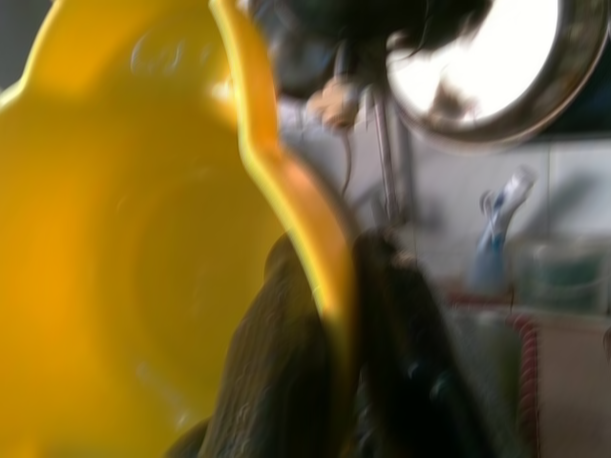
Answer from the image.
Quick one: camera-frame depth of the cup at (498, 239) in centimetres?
Roughly 52.6 centimetres.

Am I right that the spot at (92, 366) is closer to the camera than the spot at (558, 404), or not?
yep

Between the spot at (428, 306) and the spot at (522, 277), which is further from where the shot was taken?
The spot at (522, 277) is farther.

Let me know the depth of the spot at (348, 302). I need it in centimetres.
The camera is 6.6 centimetres from the spot at (348, 302).

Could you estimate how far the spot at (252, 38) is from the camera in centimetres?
Maybe 7.5 centimetres.

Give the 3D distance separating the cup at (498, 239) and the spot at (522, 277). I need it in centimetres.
6.2 centimetres or so.

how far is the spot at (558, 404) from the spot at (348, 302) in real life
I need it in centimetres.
39.8 centimetres or so.

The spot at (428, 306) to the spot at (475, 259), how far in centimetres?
Estimated: 53.5 centimetres.

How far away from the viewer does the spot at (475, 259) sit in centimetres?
Approximately 54.7 centimetres.

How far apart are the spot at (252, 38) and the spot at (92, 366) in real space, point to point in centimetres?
Around 13.5 centimetres.

